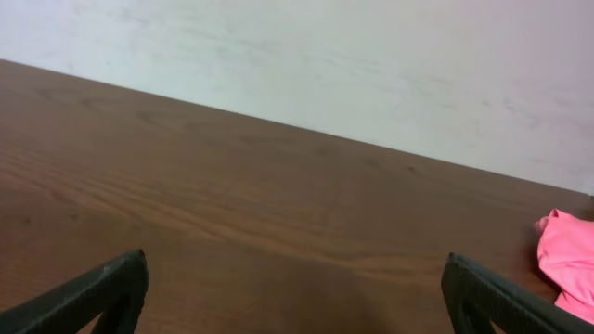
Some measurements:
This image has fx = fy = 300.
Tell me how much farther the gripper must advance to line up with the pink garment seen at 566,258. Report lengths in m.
About 0.209 m.
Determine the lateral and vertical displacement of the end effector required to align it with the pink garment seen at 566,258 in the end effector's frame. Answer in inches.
You'd move 12.7 in to the right and 7.0 in down.
